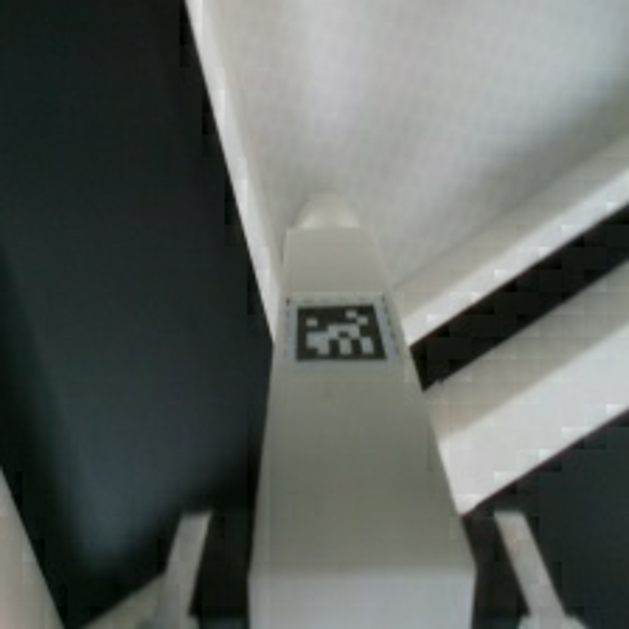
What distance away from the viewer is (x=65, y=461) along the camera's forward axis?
0.214 meters

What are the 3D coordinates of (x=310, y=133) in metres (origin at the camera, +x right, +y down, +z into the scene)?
(-0.004, -0.042, 0.187)

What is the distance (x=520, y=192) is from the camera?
19.3cm

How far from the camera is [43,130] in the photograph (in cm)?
18.7

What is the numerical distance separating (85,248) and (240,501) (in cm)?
9.6

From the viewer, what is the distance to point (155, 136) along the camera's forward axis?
18.8 cm

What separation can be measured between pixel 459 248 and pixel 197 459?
13.4 centimetres

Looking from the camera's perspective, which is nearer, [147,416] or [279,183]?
[279,183]

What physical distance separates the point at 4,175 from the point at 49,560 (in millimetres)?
108

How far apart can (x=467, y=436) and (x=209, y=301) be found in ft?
0.382

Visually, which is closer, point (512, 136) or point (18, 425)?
point (512, 136)

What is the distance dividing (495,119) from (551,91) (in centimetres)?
2.4

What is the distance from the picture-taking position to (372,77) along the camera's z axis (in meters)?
0.183

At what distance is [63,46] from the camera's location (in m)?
0.181

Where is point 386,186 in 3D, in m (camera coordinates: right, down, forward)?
(0.029, -0.030, 0.191)

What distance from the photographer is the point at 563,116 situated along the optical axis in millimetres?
188

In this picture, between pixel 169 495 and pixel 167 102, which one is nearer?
pixel 167 102

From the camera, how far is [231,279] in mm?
199

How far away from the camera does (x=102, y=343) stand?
0.204 metres

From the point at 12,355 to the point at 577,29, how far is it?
0.851ft

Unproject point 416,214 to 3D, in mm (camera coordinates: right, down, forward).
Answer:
(43, -23, 193)
